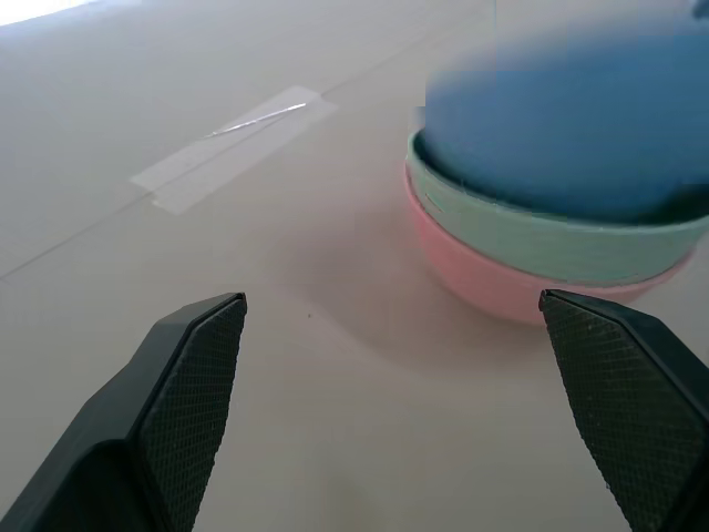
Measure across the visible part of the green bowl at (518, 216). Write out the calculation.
Physical size: about 10.8 cm
Opposite edges: (413, 187), (678, 261)
Apparent size = sqrt((678 - 413)^2 + (261 - 187)^2) = 275 px
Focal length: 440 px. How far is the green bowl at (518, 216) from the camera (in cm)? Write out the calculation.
Depth = focal length * physical size / apparent size = 440 * 10.8 / 275 = 17.3 cm
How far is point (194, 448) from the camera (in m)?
0.070
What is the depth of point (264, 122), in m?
0.357
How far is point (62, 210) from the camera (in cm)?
28.7
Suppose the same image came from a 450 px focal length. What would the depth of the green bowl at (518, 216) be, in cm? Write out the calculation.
Depth = focal length * physical size / apparent size = 450 * 10.8 / 275 = 17.7 cm
